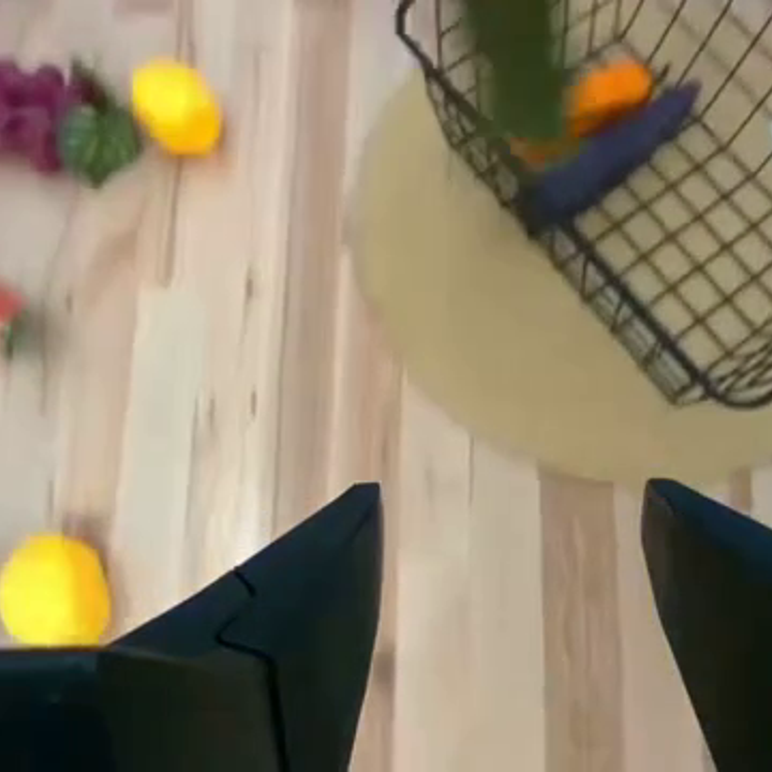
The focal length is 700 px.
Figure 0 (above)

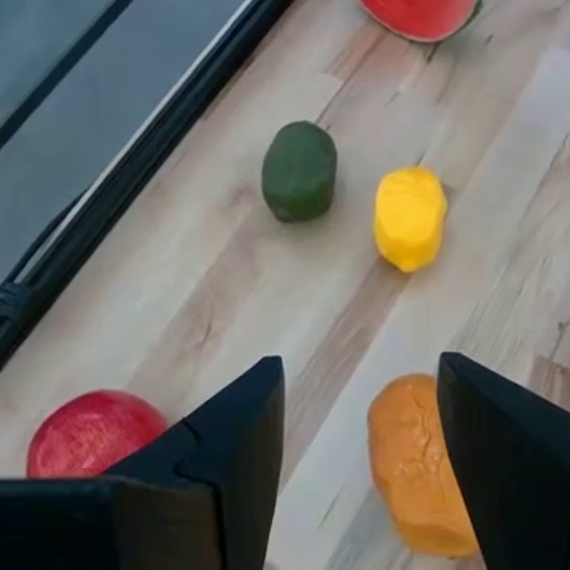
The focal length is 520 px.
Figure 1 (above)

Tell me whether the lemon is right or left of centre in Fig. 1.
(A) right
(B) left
A

